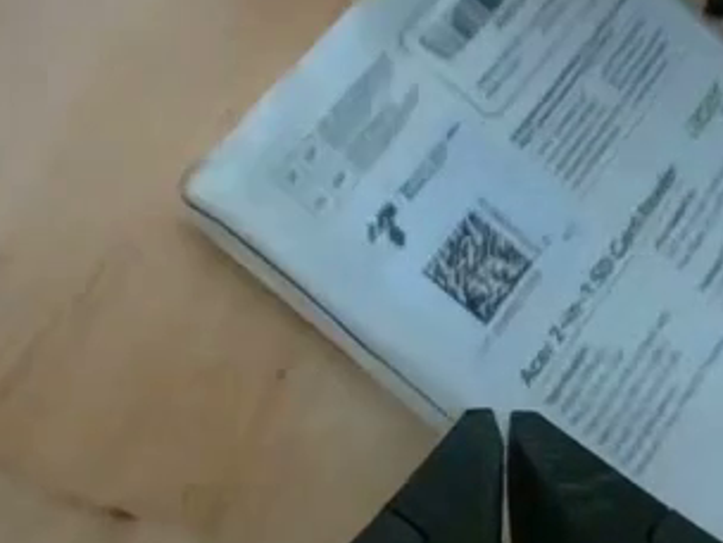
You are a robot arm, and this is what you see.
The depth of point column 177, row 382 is 12.0 centimeters.
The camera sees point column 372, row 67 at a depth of 13.1 centimeters.
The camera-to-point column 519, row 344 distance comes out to 12.8 centimeters.
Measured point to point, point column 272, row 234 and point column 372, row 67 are 3.3 centimeters apart.
